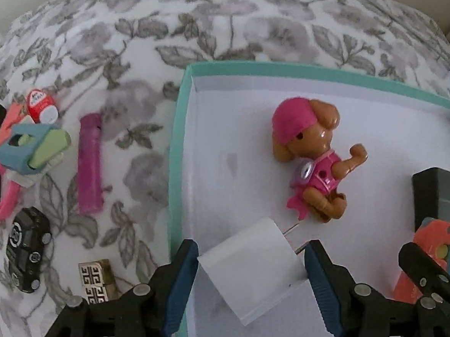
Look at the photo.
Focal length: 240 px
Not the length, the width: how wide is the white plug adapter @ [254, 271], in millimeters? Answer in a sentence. Side to side, the width of the white plug adapter @ [254, 271] is about 40 millimeters.
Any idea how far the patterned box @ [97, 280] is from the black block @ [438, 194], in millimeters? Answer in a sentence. The actual distance between the patterned box @ [97, 280] and the black block @ [438, 194] is close to 248 millimeters.
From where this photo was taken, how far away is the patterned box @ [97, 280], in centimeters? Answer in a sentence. The distance between the lens and the patterned box @ [97, 280] is 11.9 centimeters.
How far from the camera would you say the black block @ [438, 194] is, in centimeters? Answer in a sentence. The black block @ [438, 194] sits 13.7 centimeters from the camera.
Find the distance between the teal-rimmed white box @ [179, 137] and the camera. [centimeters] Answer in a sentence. The camera is separated from the teal-rimmed white box @ [179, 137] by 13.5 centimeters.
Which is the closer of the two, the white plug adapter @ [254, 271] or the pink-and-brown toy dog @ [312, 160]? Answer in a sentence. From the camera's viewpoint, the closer of the white plug adapter @ [254, 271] and the pink-and-brown toy dog @ [312, 160] is the white plug adapter.
